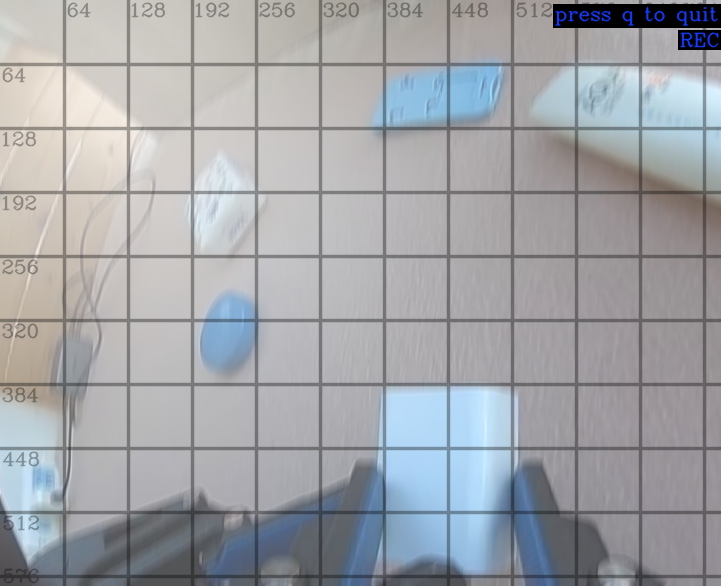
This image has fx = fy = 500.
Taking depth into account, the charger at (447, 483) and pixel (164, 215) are 45.4 centimetres apart.
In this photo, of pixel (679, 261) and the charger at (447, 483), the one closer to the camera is the charger at (447, 483).
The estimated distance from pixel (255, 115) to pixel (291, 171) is 11.8 centimetres.
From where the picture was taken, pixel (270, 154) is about 36.8 centimetres away.
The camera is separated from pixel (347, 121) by 31.3 centimetres.
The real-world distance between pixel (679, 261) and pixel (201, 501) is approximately 18.2 centimetres.
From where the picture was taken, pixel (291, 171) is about 33.5 centimetres away.
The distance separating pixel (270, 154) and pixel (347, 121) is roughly 8.1 centimetres.
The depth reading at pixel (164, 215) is 48.5 centimetres.
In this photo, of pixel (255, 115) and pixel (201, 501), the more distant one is pixel (255, 115).
